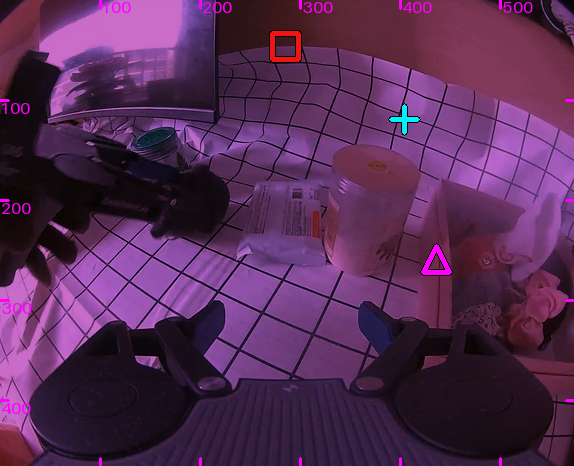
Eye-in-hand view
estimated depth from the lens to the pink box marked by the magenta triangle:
20.8 centimetres
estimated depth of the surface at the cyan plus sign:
29.2 centimetres
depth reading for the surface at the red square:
28.9 centimetres
